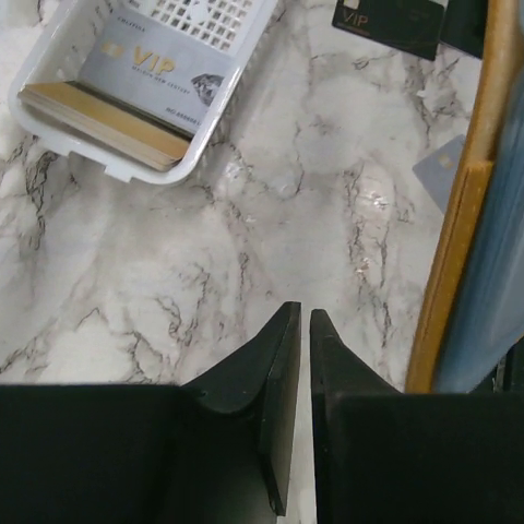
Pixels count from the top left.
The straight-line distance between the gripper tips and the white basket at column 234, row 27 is 25 cm.
